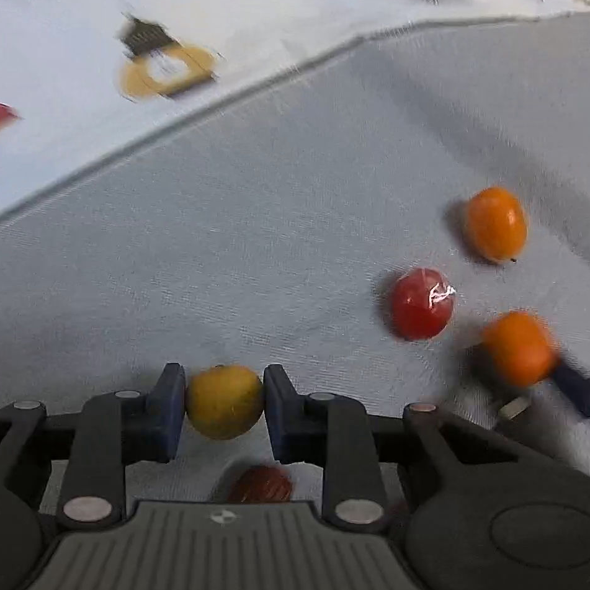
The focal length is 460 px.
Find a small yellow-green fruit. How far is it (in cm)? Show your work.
Position in the image: (224, 399)
Edge pixels: (224, 366), (224, 439)
Size in pixels = 439 − 366 = 73 px
Actual size ≈ 2.3 cm
Distance = focal length × actual size ÷ size in pixels = 460 × 2.3 ÷ 73 = 14.5 cm
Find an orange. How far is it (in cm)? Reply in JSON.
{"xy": [493, 214], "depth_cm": 21.3}
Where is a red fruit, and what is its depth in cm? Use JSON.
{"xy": [420, 295], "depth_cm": 19.7}
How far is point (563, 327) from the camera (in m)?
0.20
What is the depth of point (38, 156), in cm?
23.3
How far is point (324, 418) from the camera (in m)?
0.10
